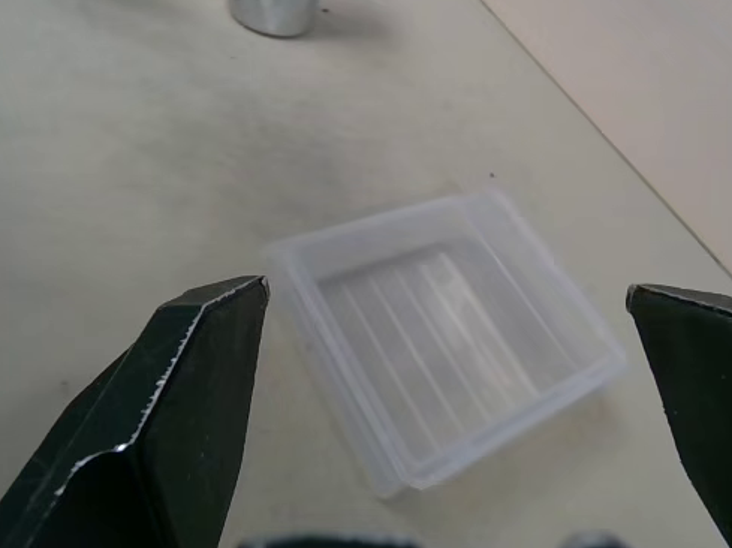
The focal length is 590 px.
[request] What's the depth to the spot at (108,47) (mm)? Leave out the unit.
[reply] 280
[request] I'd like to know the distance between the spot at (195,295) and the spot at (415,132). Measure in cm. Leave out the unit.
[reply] 23.9
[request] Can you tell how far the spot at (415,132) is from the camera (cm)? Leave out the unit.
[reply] 30.7
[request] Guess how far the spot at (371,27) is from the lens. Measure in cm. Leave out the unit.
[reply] 35.4
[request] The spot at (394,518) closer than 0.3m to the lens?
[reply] yes
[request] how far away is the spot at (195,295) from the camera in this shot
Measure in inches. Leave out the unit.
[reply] 3.5
